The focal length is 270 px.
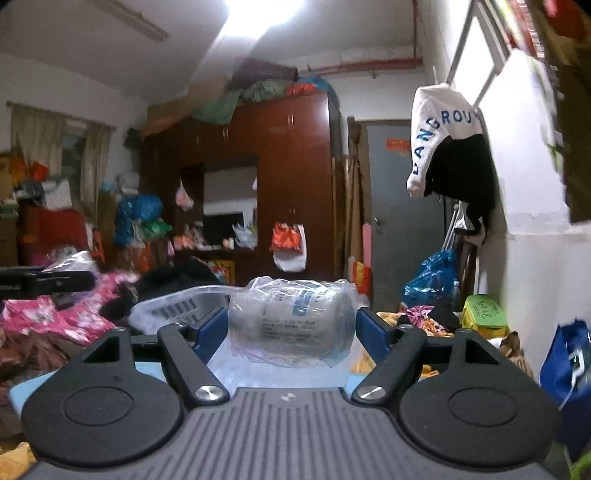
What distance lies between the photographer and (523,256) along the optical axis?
2.491 ft

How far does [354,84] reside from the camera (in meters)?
2.78

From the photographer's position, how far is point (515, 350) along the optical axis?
68.4cm

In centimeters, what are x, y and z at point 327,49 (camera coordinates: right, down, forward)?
(42.1, -235.4, 267.0)

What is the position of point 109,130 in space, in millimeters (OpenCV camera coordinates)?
(-2634, -1671, 3075)

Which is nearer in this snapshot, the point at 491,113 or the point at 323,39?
the point at 491,113

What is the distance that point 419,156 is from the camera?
1088 mm

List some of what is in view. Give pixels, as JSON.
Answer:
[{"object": "clear bag", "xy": [291, 321]}]

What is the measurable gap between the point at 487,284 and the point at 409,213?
144.3cm

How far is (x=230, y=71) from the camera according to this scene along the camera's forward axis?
3.04 metres

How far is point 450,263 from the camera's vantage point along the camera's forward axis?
4.956 ft

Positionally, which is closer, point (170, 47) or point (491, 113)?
point (491, 113)

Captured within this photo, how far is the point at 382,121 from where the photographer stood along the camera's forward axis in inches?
104.54

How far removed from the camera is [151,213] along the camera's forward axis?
2.94 meters

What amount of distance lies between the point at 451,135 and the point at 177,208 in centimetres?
298.4

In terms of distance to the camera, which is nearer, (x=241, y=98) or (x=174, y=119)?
(x=241, y=98)

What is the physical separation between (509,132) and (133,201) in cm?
354.6

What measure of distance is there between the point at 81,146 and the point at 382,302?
13.696ft
